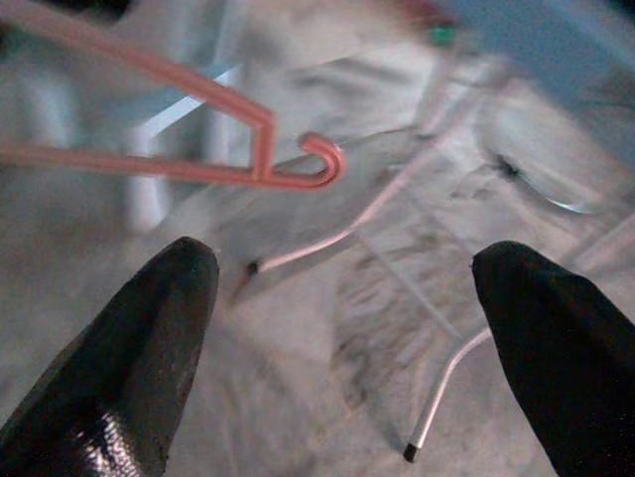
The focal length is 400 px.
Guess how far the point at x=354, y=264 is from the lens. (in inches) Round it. 38in
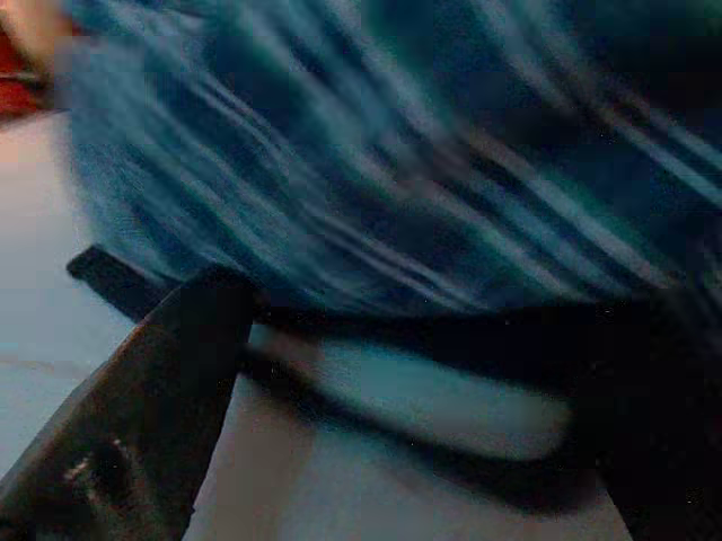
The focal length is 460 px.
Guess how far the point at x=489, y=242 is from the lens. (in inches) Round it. 3in
